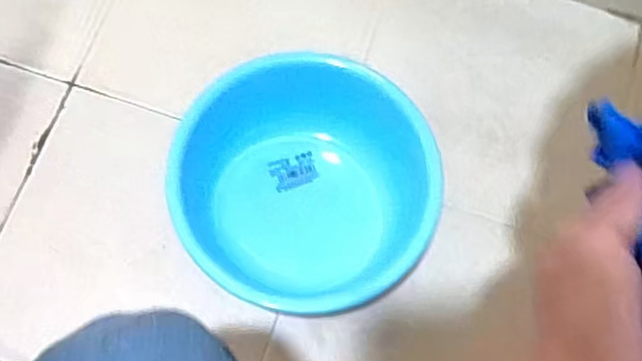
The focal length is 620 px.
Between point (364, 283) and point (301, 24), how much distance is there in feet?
1.18

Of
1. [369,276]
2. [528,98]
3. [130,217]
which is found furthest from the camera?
[528,98]

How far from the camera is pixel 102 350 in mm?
272

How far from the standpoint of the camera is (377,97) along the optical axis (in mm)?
615

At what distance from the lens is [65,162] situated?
0.69 metres

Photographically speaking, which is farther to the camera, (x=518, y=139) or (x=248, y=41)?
(x=248, y=41)

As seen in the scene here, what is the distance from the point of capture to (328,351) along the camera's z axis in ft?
2.03

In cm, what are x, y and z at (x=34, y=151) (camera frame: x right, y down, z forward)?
(-31.9, -3.1, 70.1)

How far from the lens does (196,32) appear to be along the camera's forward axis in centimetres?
79.2

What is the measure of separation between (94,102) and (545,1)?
21.98 inches

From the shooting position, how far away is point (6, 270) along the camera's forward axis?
648mm

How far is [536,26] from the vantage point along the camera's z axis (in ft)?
2.55

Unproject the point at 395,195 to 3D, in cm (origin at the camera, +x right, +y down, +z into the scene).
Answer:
(7.7, 1.6, 64.6)

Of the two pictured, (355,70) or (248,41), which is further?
(248,41)

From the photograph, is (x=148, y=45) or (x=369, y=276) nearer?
(x=369, y=276)

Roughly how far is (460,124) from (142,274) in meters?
0.39

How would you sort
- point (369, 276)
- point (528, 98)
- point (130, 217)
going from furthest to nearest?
point (528, 98) → point (130, 217) → point (369, 276)

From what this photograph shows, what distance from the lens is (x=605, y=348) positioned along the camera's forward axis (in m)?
0.25

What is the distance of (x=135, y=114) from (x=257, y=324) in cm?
27.4

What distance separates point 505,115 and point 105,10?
1.641 feet

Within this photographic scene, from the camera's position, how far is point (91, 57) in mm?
757

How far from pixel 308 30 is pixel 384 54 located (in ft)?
0.33

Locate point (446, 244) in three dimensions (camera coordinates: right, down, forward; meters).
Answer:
(0.133, 0.068, 0.656)
